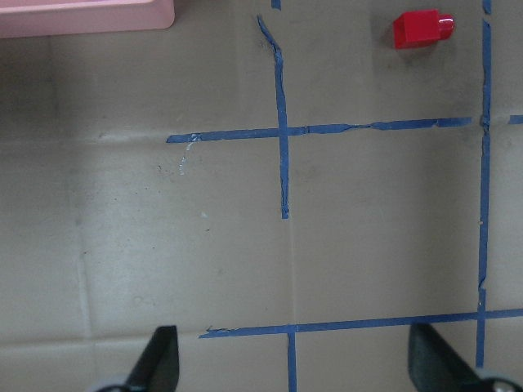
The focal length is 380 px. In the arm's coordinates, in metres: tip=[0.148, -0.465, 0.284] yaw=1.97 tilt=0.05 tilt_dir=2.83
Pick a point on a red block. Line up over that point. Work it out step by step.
Red block: at (420, 28)
Where the gripper would land: (267, 231)
Error right in the picture ≈ 0.161 m
Error up in the picture ≈ 0.214 m
Picture right, in the arm's axes = (cos(yaw), sin(yaw)) = (cos(1.97), sin(1.97)) = (-0.389, 0.921)
Picture up, in the arm's axes = (-sin(yaw), cos(yaw)) = (-0.921, -0.389)
Move = error right · picture right + error up · picture up = 0.161 · (-0.389, 0.921) + 0.214 · (-0.921, -0.389) = (-0.260, 0.065) m
Target = tip + move = (0.148, -0.465) + (-0.260, 0.065) = (-0.112, -0.400) m
Distance to move = √((-0.260)² + 0.065²) = 0.268 m
Lined up to begin with (within 0.02 m)? 0.268 ≥ 0.02, so no
